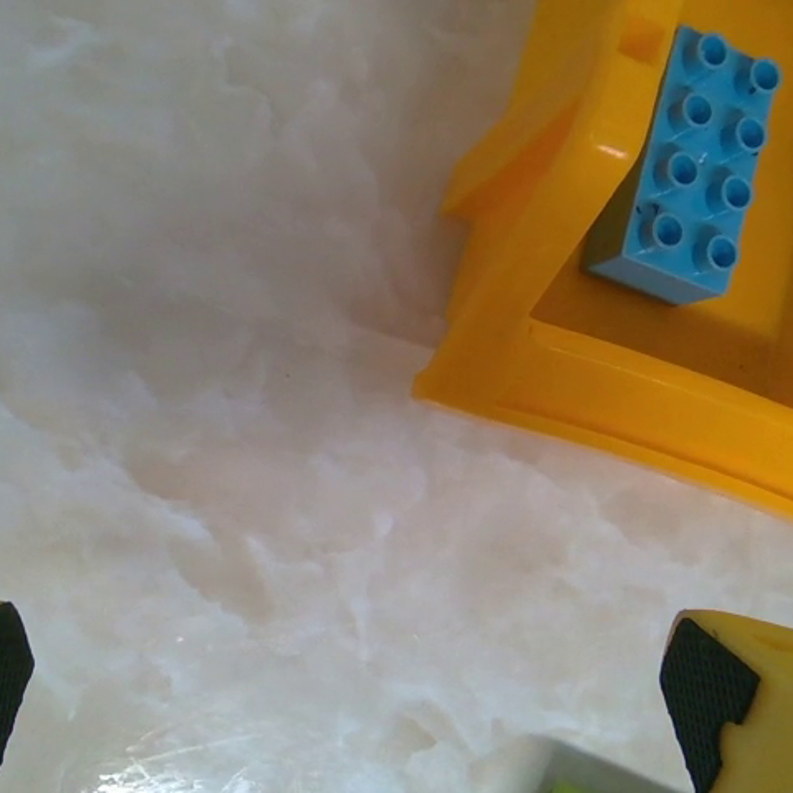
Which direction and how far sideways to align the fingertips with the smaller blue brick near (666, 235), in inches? About 3.2 inches to the right.
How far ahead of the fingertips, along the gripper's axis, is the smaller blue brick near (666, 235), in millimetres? 95 millimetres ahead.
